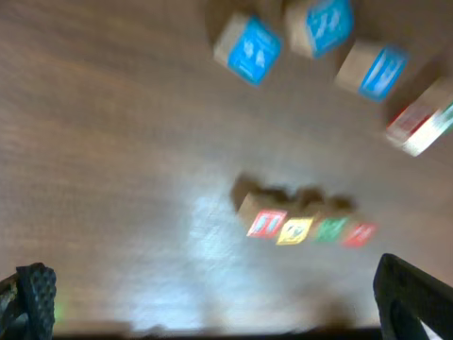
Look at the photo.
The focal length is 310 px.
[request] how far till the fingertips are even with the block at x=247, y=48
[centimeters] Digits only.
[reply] 14.7
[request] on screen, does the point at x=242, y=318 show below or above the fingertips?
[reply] below
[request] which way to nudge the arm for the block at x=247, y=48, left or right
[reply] right
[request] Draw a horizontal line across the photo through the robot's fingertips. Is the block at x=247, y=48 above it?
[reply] yes
